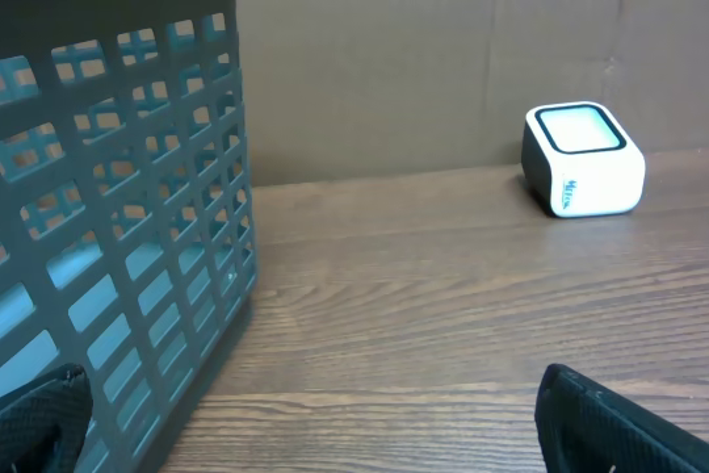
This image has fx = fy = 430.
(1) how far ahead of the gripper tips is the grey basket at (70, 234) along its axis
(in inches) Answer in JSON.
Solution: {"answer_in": 3.0}
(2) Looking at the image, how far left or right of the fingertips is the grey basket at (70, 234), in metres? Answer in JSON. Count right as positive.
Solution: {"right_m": -0.091}
